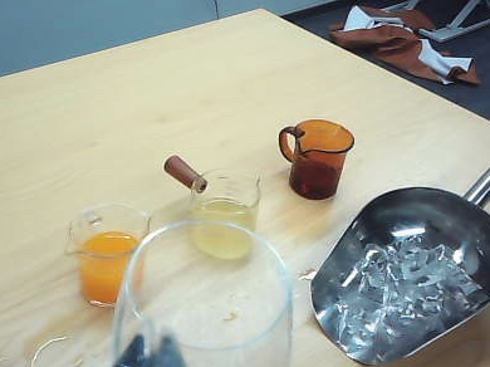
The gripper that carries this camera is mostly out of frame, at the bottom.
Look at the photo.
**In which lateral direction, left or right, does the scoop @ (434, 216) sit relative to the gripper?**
right

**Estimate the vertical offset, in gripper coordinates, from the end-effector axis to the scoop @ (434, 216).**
down by 0.224 m

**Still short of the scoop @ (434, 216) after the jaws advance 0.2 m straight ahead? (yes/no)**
yes

